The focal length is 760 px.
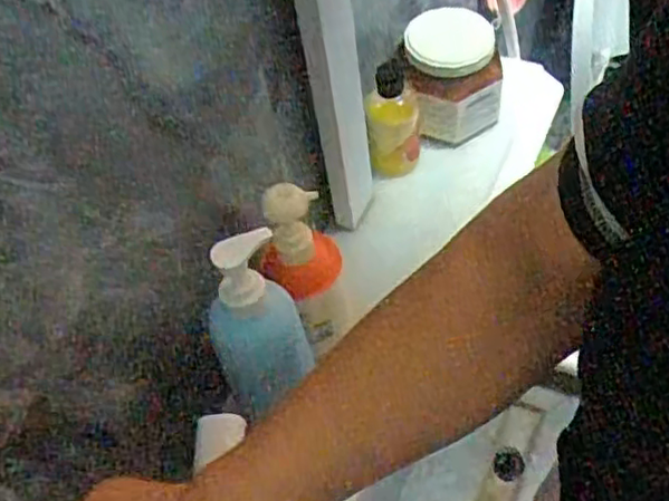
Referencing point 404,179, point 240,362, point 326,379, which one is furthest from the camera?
point 404,179

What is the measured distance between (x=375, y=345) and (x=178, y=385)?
0.16 metres

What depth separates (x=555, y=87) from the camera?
0.92 metres

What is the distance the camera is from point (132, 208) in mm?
477

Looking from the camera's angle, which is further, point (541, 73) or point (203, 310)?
point (541, 73)

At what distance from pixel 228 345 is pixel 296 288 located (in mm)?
102

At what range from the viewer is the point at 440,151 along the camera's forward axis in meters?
0.85

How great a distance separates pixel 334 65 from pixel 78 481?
2.461ft

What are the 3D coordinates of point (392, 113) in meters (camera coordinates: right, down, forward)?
(0.060, -0.142, 0.785)

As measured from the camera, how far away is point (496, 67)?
2.682 feet

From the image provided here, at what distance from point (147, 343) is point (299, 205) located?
0.477 feet

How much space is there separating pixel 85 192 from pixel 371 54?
2.216 ft

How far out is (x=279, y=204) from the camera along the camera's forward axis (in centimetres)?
56.8

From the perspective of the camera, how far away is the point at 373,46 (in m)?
1.05

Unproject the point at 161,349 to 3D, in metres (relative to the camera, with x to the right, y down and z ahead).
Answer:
(-0.114, 0.066, 0.524)

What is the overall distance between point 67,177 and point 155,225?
66 millimetres

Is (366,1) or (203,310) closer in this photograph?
(203,310)

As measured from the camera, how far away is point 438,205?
0.88m

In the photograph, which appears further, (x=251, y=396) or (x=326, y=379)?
(x=251, y=396)

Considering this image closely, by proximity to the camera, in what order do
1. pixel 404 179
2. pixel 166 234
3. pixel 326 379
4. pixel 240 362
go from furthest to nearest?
pixel 404 179
pixel 240 362
pixel 166 234
pixel 326 379

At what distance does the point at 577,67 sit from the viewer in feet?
5.23

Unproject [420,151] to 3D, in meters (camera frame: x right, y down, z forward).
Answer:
(0.095, -0.110, 0.836)

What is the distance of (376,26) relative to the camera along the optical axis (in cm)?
100.5
